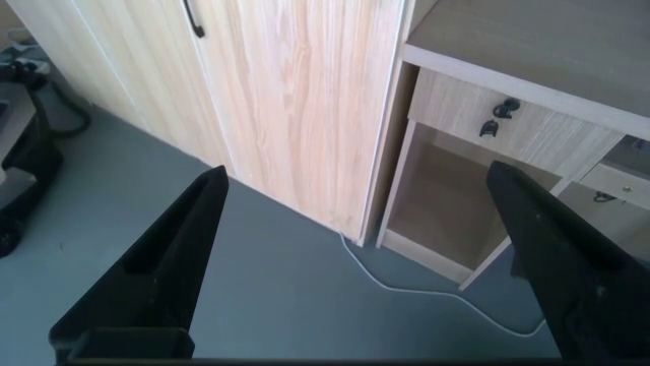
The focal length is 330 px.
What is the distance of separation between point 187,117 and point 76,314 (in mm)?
976

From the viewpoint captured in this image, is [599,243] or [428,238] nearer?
[599,243]

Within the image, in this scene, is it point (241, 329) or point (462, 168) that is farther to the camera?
point (462, 168)

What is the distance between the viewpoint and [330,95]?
617mm

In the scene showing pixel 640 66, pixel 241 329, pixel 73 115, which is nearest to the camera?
pixel 640 66

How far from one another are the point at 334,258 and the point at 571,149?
0.701 metres

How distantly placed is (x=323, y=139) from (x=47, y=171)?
1.147 metres

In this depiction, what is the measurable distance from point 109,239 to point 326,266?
74.3 cm

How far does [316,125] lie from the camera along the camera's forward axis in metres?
0.699

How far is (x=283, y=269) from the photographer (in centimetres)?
102.1

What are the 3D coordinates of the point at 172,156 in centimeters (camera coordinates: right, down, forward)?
(-60.7, -13.7, 133.1)

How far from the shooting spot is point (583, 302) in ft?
0.264

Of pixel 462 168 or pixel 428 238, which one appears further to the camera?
pixel 462 168

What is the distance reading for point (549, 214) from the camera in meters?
0.098

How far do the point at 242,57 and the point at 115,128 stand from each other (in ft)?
3.457

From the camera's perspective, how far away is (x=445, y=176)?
105.8 cm

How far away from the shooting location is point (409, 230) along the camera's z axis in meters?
0.955

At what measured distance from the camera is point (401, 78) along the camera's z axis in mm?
543

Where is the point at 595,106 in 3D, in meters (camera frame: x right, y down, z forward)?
(0.344, -0.107, 0.416)

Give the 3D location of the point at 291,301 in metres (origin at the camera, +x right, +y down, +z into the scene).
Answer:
(-0.092, 0.322, 0.965)

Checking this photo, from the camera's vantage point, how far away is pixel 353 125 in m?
0.647

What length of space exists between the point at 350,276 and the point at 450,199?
0.380 m

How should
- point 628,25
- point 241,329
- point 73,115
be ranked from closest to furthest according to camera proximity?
point 628,25 < point 241,329 < point 73,115
